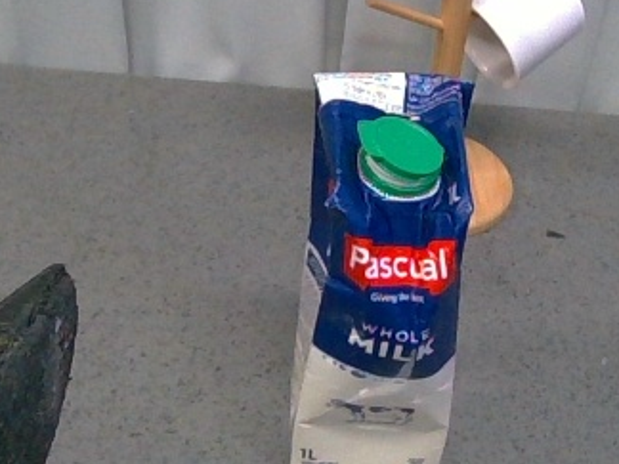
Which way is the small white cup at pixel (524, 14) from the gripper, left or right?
right
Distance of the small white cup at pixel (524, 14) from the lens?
around 0.510 m
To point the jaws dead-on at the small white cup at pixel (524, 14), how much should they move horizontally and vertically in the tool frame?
right: 0.128 m and down: 0.106 m
